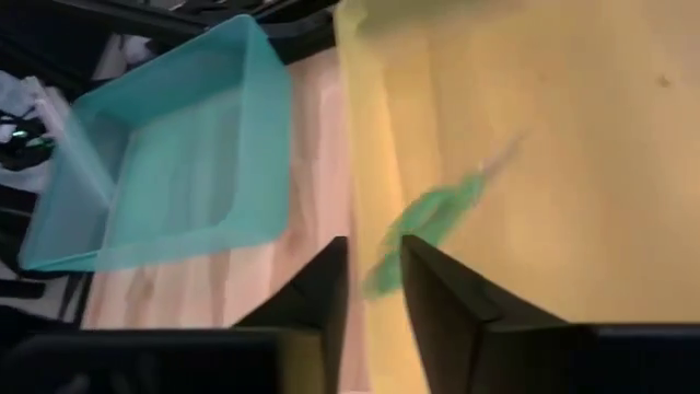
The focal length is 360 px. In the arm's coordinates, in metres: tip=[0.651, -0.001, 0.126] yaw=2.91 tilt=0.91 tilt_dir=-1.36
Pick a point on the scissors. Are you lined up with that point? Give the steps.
Scissors: at (431, 223)
Where the gripper would land if it went straight down: (466, 303)
Gap right in the picture ≈ -0.014 m
Gap up in the picture ≈ 0.049 m
Picture right, in the arm's axes = (cos(yaw), sin(yaw)) = (cos(2.91), sin(2.91)) = (-0.973, 0.230)
Picture up, in the arm's axes = (-sin(yaw), cos(yaw)) = (-0.230, -0.973)
Move = gap right * picture right + gap up * picture up = -0.014 * (-0.973, 0.230) + 0.049 * (-0.230, -0.973) = (0.002, -0.051) m
Target = tip + move = (0.651, -0.001) + (0.002, -0.051) = (0.653, -0.052) m
Distance to move = sqrt(0.002^2 + (-0.051)^2) = 0.051 m
Lined up (within 0.02 m)? 0.051 >= 0.02, so no
